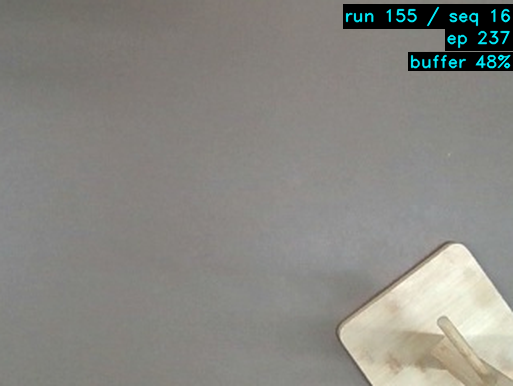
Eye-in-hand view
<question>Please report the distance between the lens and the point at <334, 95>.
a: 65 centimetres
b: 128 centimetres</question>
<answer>a</answer>
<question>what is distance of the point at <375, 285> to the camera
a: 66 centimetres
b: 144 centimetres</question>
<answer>a</answer>
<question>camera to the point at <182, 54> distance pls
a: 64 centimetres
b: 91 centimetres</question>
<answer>a</answer>
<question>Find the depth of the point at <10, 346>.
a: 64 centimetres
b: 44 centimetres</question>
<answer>a</answer>
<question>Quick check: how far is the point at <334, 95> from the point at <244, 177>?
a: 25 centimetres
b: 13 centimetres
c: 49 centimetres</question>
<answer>b</answer>
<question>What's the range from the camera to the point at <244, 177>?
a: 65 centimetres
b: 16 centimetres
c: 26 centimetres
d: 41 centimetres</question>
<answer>a</answer>
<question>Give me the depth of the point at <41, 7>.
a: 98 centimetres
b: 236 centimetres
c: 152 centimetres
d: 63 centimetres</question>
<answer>d</answer>
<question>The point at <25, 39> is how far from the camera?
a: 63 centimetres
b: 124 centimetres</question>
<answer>a</answer>
